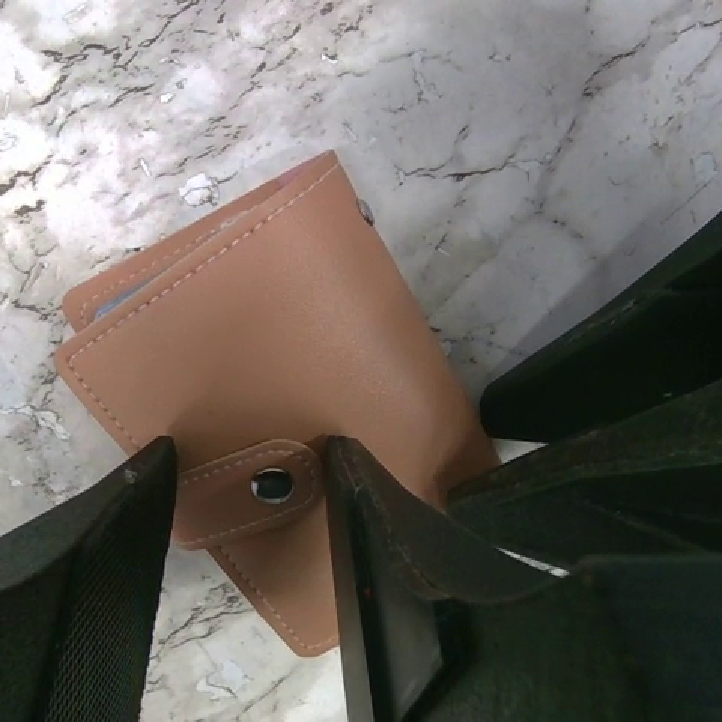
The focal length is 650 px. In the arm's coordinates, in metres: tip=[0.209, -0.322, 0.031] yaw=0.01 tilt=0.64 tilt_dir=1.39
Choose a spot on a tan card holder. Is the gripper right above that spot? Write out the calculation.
Tan card holder: pixel (251, 349)
Going straight down, the gripper lands at: (251, 450)
Gap right in the picture ≈ 0.000 m
Gap up in the picture ≈ 0.023 m
Picture right, in the arm's axes = (cos(yaw), sin(yaw)) = (cos(0.01), sin(0.01)) = (1.000, 0.010)
Picture up, in the arm's axes = (-sin(yaw), cos(yaw)) = (-0.010, 1.000)
Move = gap right × picture right + gap up × picture up = 0.000 × (1.000, 0.010) + 0.023 × (-0.010, 1.000) = (0.000, 0.023) m
New position = tip + move = (0.209, -0.322) + (0.000, 0.023) = (0.209, -0.299) m
Length of the move = √(0.000² + 0.023²) = 0.023 m
Lined up (within 0.02 m)? 0.023 ≥ 0.02, so no
